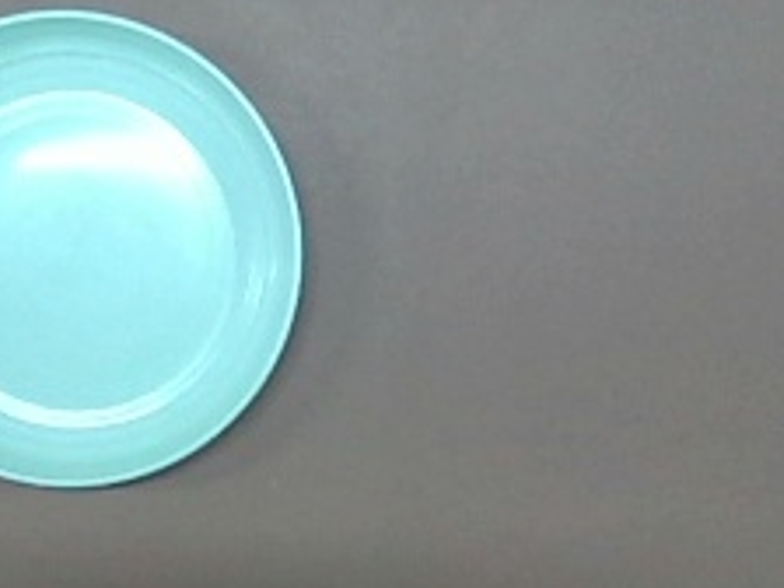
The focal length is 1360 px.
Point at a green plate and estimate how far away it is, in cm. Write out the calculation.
Position in the image: (64, 232)
Edges: (64, 12), (64, 484)
Apparent span = 484 - 12 = 472 px
Physical span ≈ 19.7 cm
Distance from the camera = focal length * physical span / apparent span = 1360 * 19.7 / 472 = 56.8 cm
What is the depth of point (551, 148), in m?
0.583
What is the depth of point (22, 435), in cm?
58.7
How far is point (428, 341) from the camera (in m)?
0.593
